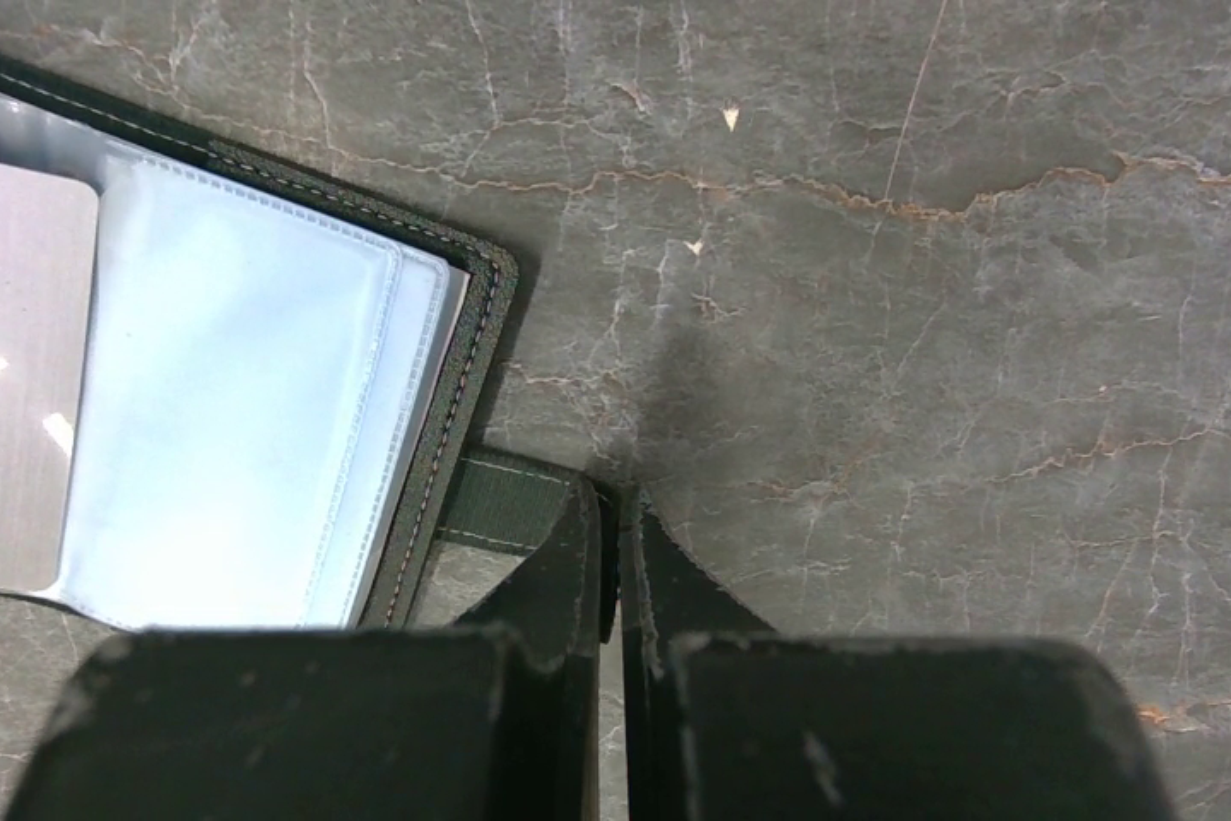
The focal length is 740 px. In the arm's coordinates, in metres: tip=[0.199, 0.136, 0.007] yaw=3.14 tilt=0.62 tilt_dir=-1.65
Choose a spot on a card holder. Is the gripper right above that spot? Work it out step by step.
Card holder: pixel (185, 146)
Spot straight below the gripper: (613, 486)
Offset right in the picture ≈ -0.074 m
Offset up in the picture ≈ 0.068 m
Picture right, in the arm's axes = (cos(yaw), sin(yaw)) = (cos(3.14), sin(3.14)) = (-1.000, 0.002)
Picture up, in the arm's axes = (-sin(yaw), cos(yaw)) = (-0.002, -1.000)
Move = offset right × picture right + offset up × picture up = -0.074 × (-1.000, 0.002) + 0.068 × (-0.002, -1.000) = (0.074, -0.068) m
Target = tip + move = (0.199, 0.136) + (0.074, -0.068) = (0.273, 0.068) m
Distance to move = √(0.074² + (-0.068)²) = 0.100 m
Lined up (within 0.02 m)? 0.100 ≥ 0.02, so no
